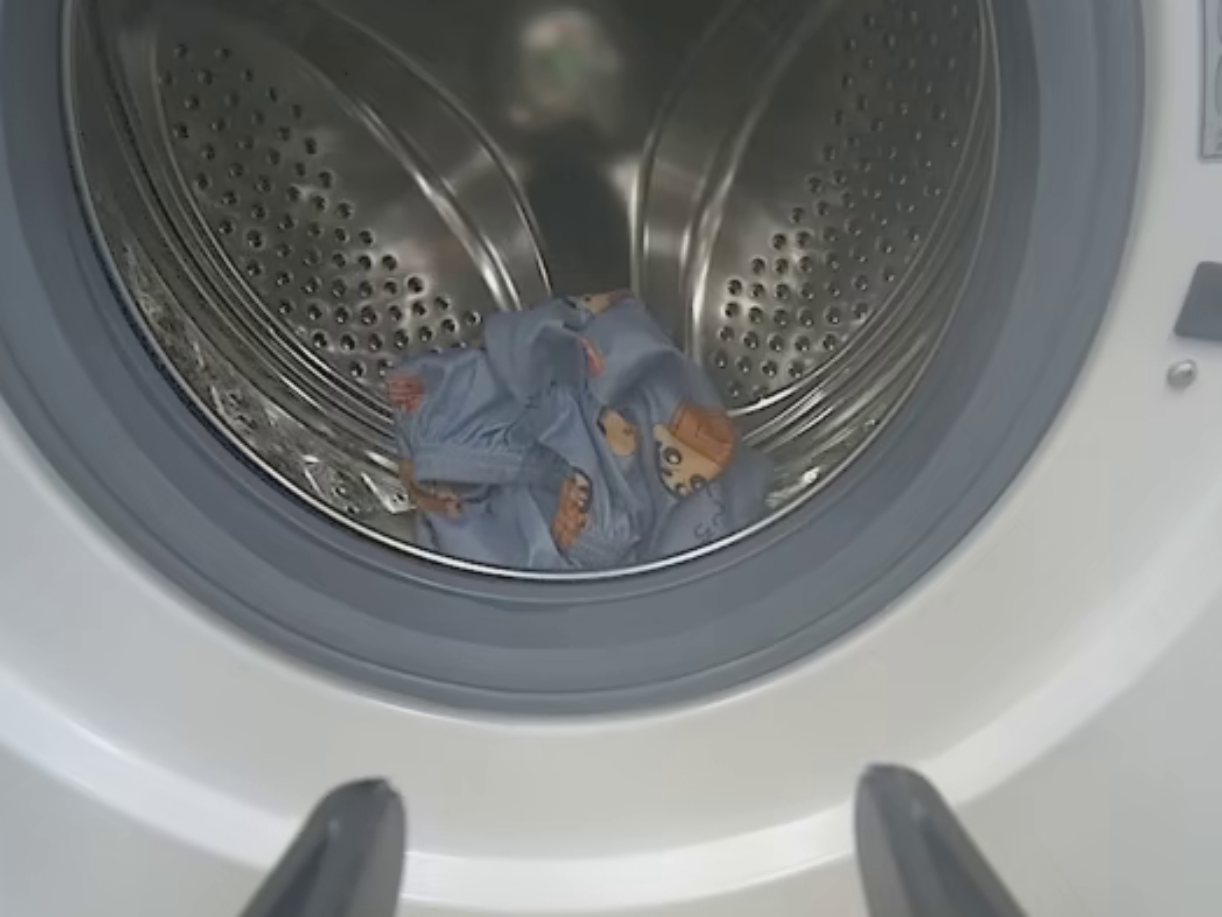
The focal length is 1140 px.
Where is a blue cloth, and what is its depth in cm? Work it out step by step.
Location: (584, 467)
Opposite edges: (407, 473), (719, 404)
Size in pixels = sqrt((719 - 407)^2 + (473 - 404)^2) = 320 px
True size ≈ 13.9 cm
Distance from the camera = focal length * true size / size in pixels = 1140 * 13.9 / 320 = 49.5 cm
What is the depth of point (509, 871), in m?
0.416
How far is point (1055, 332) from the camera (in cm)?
31.6
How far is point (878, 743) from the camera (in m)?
0.396
